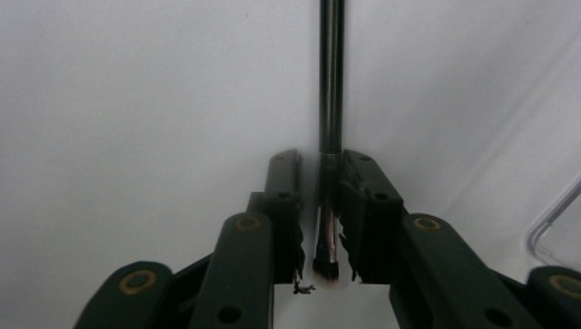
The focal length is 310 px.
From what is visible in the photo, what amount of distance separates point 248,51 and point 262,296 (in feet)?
0.247

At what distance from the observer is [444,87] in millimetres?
100

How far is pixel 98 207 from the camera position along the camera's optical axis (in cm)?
10.9

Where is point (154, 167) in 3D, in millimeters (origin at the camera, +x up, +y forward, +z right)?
(-1, 106, -47)

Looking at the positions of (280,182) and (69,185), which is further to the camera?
(69,185)

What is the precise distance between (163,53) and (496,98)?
11.1cm

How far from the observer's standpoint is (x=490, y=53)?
0.098 metres

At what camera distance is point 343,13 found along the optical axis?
0.094 m

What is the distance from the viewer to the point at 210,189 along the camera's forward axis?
0.355 feet

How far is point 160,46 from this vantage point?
3.78 inches

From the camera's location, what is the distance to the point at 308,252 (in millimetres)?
115

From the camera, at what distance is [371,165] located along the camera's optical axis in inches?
3.30

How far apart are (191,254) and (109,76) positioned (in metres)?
0.068

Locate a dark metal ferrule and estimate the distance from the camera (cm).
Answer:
[332, 101], 9.9 cm

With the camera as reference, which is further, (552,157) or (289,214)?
(552,157)

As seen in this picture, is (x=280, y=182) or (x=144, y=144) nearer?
(x=280, y=182)

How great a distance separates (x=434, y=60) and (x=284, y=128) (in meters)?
0.053

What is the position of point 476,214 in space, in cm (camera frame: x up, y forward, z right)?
(-1.9, 11.2, 6.9)
